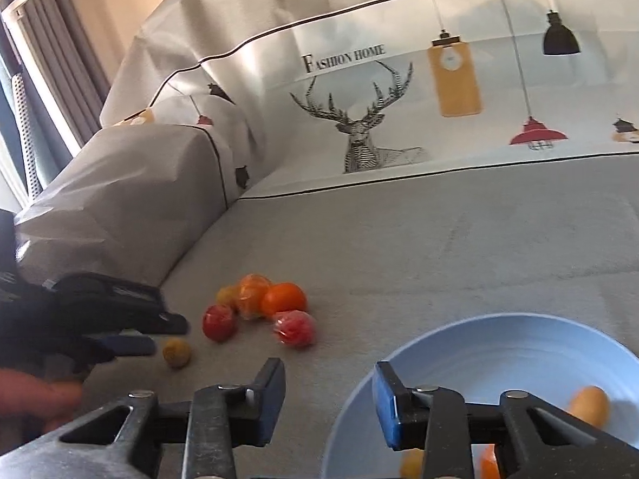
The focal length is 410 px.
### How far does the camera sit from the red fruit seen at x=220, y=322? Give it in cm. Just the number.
35.2

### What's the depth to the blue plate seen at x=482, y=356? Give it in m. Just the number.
0.251

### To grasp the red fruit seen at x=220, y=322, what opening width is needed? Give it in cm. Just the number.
3.1

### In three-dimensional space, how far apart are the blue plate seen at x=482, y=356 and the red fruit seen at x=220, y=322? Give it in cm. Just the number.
22.1

